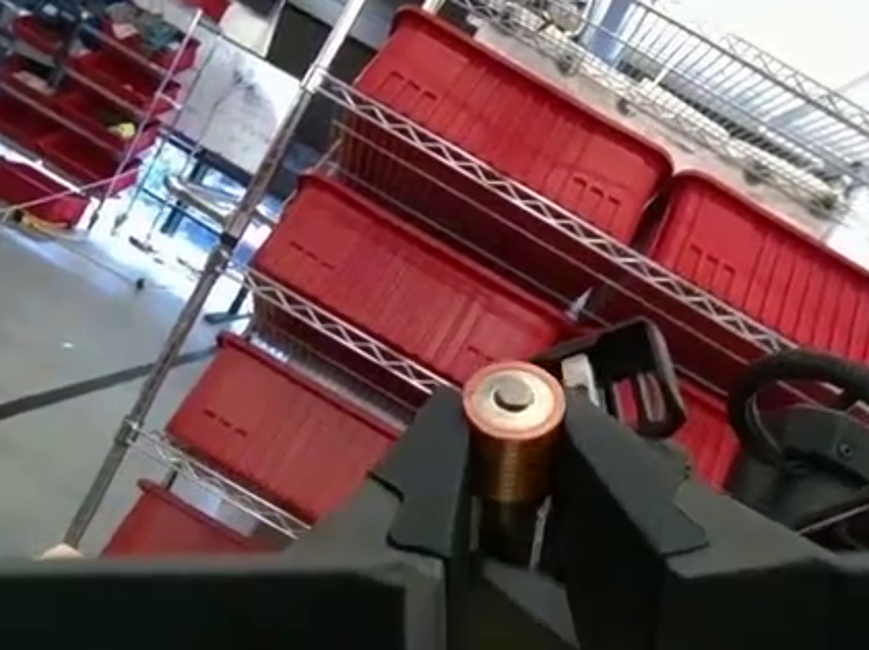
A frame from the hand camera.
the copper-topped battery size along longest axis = 2.0 centimetres.
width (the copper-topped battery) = 1.2 centimetres.
